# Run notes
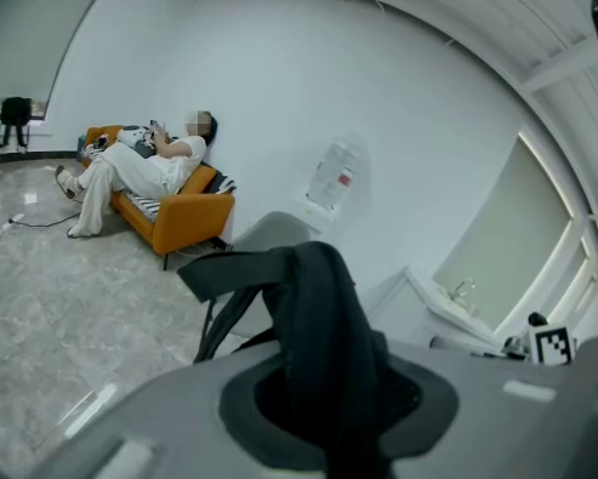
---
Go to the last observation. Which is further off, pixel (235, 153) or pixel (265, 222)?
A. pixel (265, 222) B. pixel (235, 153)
B

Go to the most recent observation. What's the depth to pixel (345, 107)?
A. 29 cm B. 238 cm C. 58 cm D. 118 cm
D

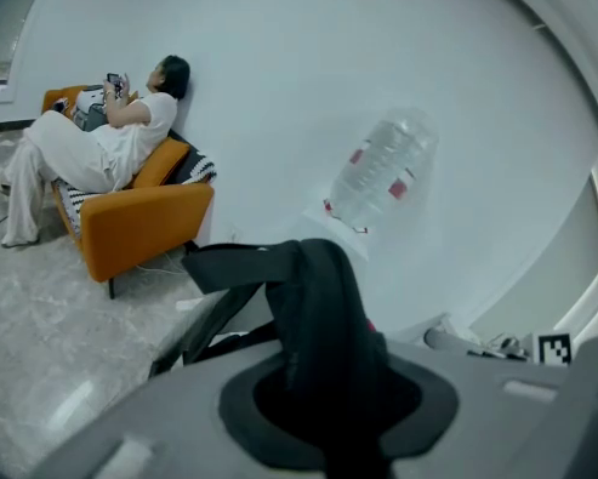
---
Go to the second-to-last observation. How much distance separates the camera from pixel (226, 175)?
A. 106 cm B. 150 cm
B

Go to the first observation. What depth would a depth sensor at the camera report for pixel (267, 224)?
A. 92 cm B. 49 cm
A

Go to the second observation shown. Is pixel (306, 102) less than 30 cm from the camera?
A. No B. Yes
A

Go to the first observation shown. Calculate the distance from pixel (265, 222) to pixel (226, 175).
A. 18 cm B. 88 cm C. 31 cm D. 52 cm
B

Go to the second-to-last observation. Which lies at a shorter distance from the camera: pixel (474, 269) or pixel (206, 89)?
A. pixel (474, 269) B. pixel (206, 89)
A

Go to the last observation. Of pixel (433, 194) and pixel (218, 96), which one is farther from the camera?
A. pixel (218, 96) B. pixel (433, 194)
A

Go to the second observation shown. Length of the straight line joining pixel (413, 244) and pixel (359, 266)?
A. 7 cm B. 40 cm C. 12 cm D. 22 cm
B

